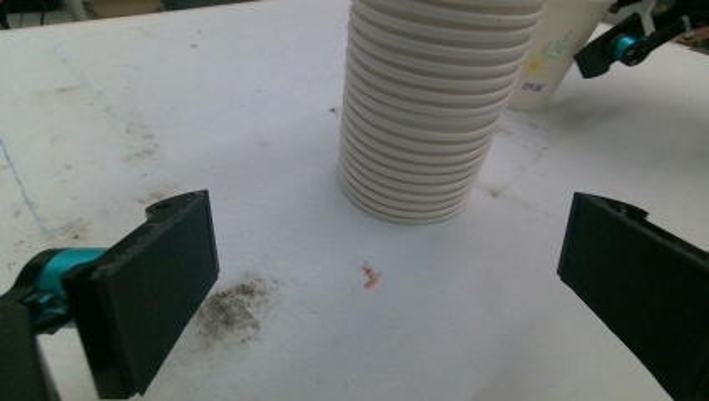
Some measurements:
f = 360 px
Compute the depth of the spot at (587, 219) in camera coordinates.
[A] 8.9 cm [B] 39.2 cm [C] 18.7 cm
[A]
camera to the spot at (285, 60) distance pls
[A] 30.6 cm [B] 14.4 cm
[A]
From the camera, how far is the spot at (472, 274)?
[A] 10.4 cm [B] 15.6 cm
[B]
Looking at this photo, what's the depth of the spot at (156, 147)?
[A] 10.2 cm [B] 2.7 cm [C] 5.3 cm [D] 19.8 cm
[D]
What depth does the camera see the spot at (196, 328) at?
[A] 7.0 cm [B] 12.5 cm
[B]
